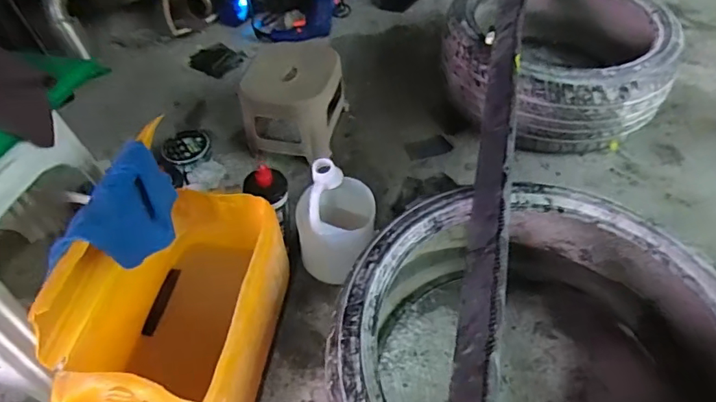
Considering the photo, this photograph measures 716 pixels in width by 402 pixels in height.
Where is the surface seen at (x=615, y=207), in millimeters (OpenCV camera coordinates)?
(438, 10, 841)

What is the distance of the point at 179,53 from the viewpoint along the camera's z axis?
1552 mm

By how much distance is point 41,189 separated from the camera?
99.3 centimetres

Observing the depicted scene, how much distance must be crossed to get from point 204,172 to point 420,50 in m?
0.732

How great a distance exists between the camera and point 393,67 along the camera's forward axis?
57.56 inches

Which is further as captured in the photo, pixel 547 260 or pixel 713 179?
pixel 713 179

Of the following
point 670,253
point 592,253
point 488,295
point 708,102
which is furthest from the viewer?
point 708,102

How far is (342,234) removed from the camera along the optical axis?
93.0 cm

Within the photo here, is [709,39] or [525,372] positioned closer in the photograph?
[525,372]

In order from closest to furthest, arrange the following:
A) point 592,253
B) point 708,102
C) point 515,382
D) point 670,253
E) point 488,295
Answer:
point 488,295 < point 670,253 < point 515,382 < point 592,253 < point 708,102

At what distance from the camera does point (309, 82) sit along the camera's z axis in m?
1.190

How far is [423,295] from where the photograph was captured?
996mm

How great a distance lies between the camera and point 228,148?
4.215 ft

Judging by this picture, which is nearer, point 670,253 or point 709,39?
point 670,253

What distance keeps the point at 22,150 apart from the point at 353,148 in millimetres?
767

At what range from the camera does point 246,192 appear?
91.0cm

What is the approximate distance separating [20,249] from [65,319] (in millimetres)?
471

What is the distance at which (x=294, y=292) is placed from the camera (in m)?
1.005

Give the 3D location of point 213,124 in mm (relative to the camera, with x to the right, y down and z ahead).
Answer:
(-405, -216, 1390)

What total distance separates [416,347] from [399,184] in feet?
1.353

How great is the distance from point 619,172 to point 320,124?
74.8 cm

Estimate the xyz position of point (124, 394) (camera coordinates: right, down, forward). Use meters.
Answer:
(-0.303, 0.251, 0.642)

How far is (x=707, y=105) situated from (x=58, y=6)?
5.887ft
